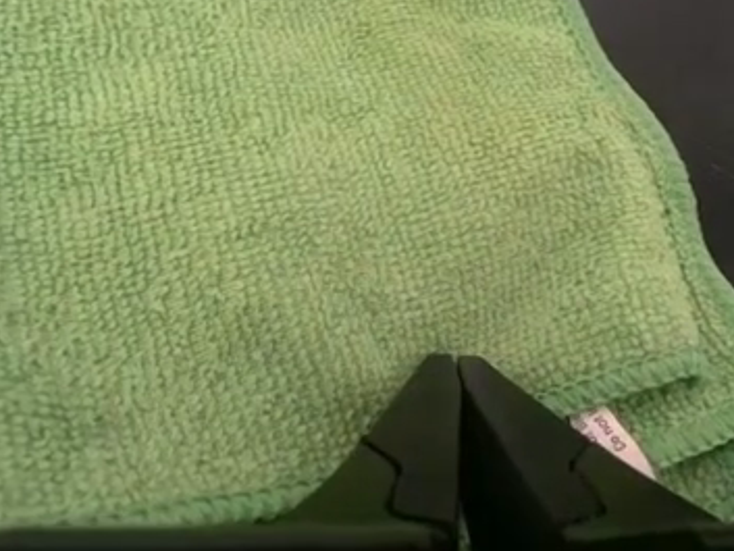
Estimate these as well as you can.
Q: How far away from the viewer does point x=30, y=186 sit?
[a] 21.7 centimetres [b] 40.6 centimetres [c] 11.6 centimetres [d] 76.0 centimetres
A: [c]
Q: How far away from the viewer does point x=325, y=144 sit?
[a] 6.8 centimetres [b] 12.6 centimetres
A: [b]
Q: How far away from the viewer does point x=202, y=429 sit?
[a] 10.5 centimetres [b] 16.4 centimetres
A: [a]
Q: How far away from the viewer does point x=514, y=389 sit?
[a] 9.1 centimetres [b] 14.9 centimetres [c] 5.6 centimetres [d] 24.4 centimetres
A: [a]
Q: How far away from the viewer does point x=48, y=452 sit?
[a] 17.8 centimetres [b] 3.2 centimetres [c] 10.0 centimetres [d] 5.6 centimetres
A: [c]
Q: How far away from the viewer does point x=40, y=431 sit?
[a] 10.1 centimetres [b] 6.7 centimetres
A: [a]
